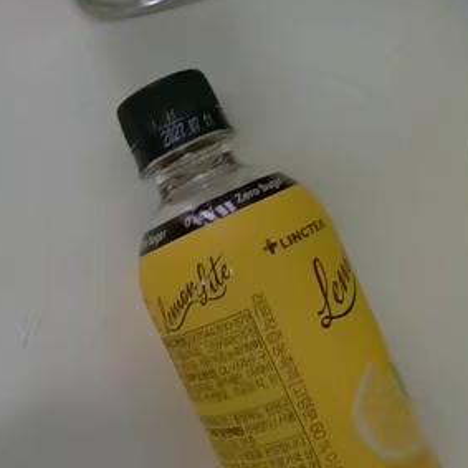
Question: Treating the image as a 2D array with row 0 at the bottom, is the black cap at (171, 113) in a lower-numbered row than the bottle at (257, 303)?
Answer: no

Question: If the bottle at (257, 303) is nudged a bit to the right in the camera view, does the horizontal gap between it and the black cap at (171, 113) shrink?
Answer: no

Question: If a gripper is opened to exactly fit the bottle at (257, 303) and then used on the black cap at (171, 113), would the opening be too wide or too narrow?
Answer: too wide

Question: If a gripper is opened to exactly fit the bottle at (257, 303) and then used on the black cap at (171, 113), would the opening be too wide or too narrow?
Answer: too wide

